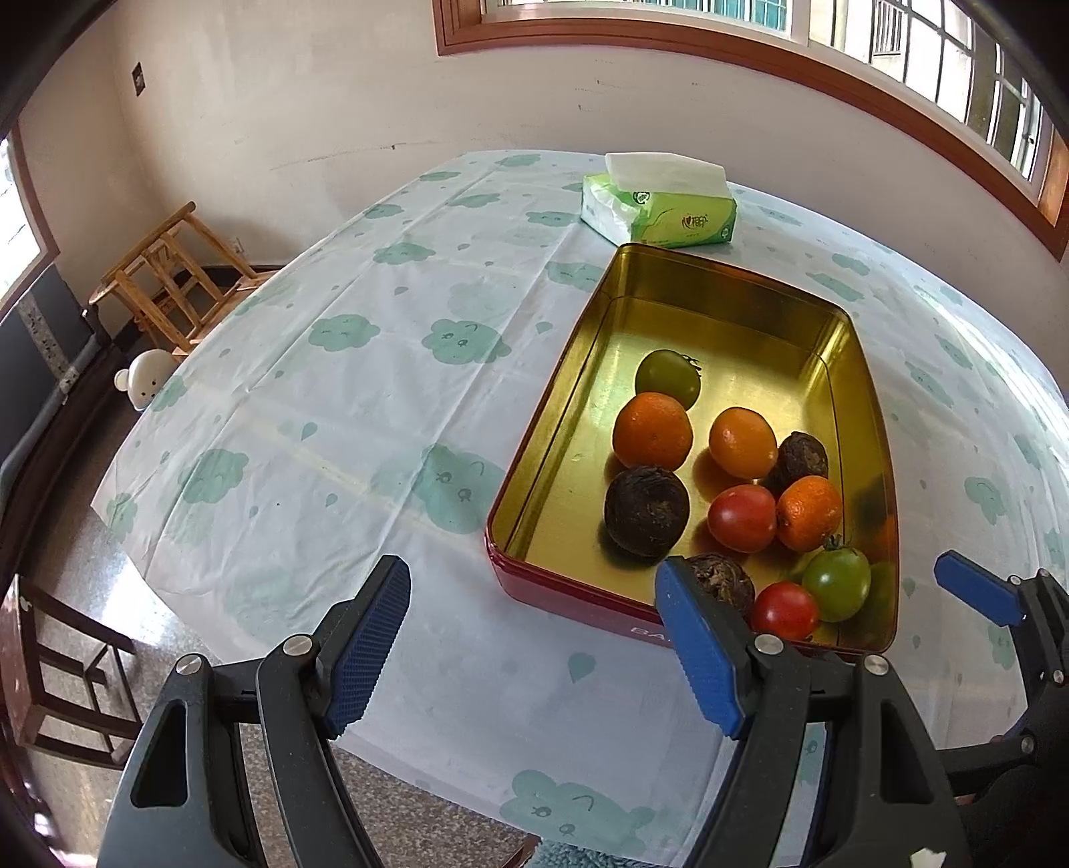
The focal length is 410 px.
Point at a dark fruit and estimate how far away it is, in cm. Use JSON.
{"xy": [647, 505], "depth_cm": 17.0}
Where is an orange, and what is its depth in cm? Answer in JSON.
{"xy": [651, 432], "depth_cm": 18.5}
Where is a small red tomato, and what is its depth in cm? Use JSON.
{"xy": [743, 511], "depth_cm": 16.6}
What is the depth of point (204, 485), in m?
0.216
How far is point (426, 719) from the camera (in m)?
0.146
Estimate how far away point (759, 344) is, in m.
0.264
